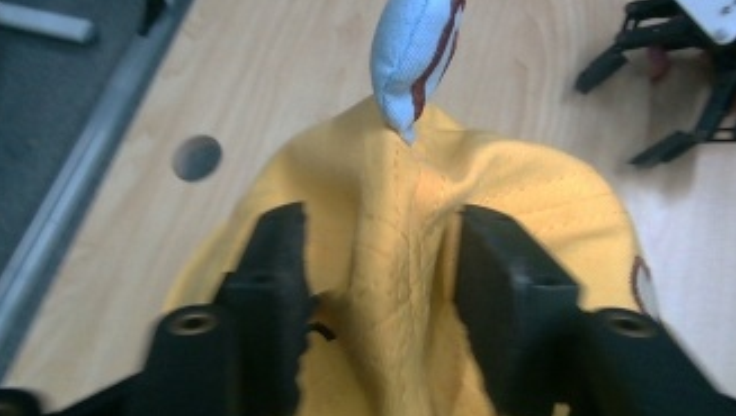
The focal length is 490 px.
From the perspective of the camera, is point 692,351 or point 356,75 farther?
point 356,75

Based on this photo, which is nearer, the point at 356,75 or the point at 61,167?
the point at 356,75

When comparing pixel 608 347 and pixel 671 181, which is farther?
pixel 671 181

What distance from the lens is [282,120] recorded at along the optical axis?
46.6 cm

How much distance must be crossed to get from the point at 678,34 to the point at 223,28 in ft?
1.364

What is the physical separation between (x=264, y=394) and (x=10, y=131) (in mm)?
1579

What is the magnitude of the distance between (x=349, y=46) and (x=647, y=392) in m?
0.473

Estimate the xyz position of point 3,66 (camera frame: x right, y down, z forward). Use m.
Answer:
(-1.087, -0.424, 1.400)

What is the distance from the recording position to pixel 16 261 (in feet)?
3.710

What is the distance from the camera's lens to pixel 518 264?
0.083 m

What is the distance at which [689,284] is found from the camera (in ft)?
1.186

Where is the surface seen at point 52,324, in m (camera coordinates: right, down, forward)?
(-0.277, 0.103, 0.406)

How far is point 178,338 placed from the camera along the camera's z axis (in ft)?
0.219

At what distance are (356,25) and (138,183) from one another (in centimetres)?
26.6

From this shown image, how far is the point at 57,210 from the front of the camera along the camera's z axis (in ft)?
3.854

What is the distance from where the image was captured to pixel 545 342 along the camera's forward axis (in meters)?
0.078

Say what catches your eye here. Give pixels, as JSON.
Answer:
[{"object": "yellow crown", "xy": [397, 264]}]

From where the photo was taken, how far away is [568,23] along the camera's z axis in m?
0.469
